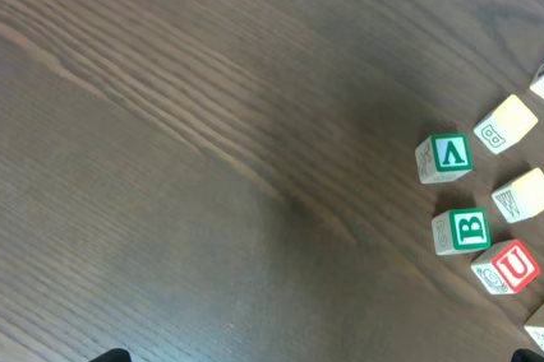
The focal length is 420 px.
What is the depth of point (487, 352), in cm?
32.2
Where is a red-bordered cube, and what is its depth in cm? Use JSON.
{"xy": [507, 269], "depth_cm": 30.4}
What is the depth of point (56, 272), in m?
0.284
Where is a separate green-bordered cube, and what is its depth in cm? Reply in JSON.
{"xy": [461, 235], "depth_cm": 30.3}
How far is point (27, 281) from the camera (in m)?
0.280
